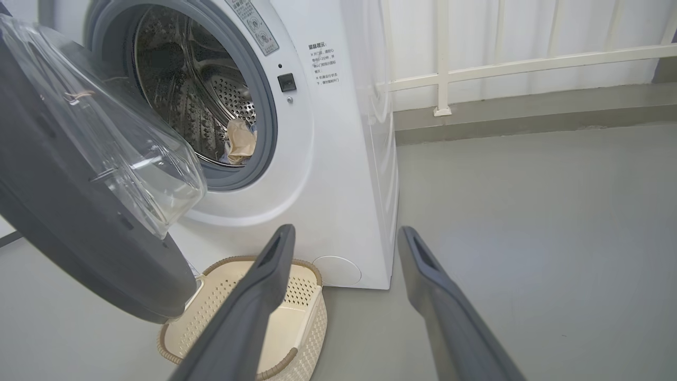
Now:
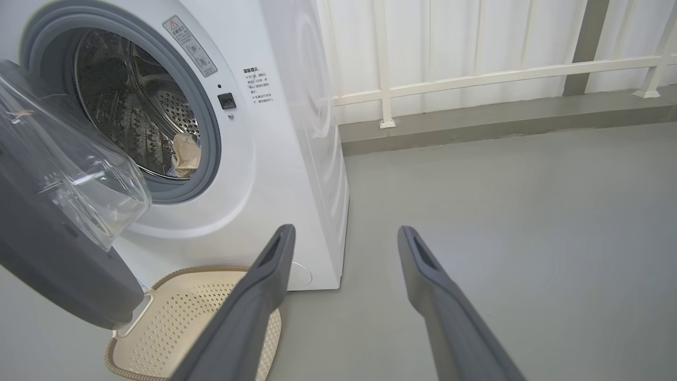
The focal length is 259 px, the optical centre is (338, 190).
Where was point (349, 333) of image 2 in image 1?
[402, 338]
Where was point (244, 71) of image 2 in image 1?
[309, 47]
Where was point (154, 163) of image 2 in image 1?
[207, 149]
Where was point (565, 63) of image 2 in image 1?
[661, 43]
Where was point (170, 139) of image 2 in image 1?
[223, 126]
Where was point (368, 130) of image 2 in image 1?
[422, 119]
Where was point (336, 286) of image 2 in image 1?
[386, 286]
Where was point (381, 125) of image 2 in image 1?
[435, 112]
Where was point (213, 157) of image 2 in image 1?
[269, 144]
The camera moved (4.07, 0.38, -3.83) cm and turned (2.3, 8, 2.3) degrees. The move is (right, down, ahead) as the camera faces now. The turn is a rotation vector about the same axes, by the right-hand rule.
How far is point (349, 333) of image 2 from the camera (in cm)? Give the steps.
Match in image 1: (402, 338)
Lens distortion: small
With the camera's turn undone = (402, 338) rotated by (-2.3, -8, -2.3) degrees = (372, 346)
Disparity in x = 372 − 349 = 23 px
Pixels from centre = 372 − 338 = 34 px
Depth = (focal length × move right − pixels from centre × move ahead) / disparity = (259 × 4.07 − 34 × (-3.83)) / 23 = (1054.13 − (-130.22)) / 23 = 1184.35 / 23 = 51.5 cm
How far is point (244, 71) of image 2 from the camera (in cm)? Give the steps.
Match in image 1: (309, 47)
Lens distortion: small
With the camera's turn undone = (309, 47) rotated by (-2.3, -8, -2.3) degrees = (267, 59)
Disparity in x = 267 − 244 = 23 px
Pixels from centre = 267 − 338 = -71 px
Depth = (focal length × move right − pixels from centre × move ahead) / disparity = (259 × 4.07 − (-71) × (-3.83)) / 23 = (1054.13 − 271.93) / 23 = 782.2 / 23 = 34.0 cm
